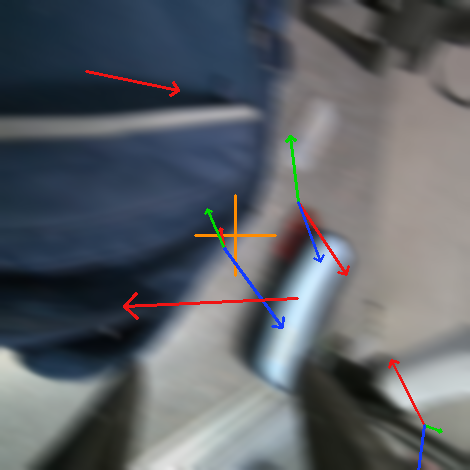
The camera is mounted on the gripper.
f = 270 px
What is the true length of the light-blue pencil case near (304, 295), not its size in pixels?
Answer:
About 215 mm.
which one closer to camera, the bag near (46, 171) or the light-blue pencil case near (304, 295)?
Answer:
The bag.
